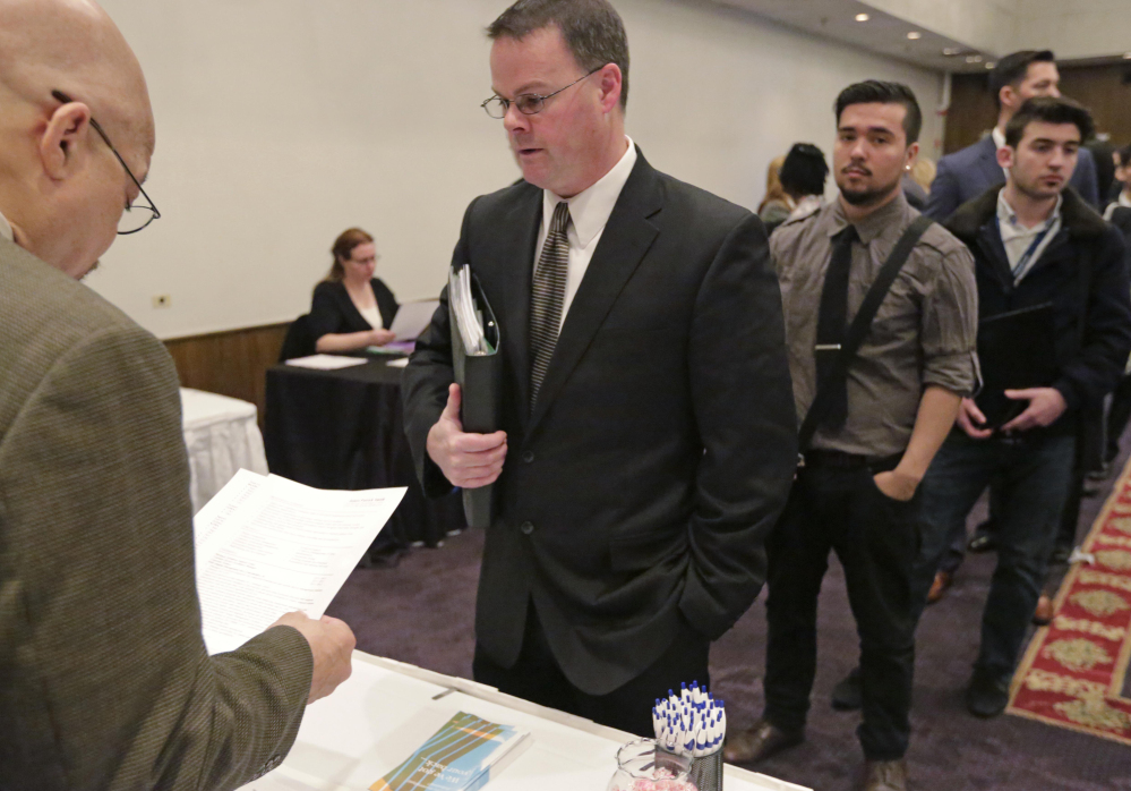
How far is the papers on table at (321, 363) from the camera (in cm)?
403.5
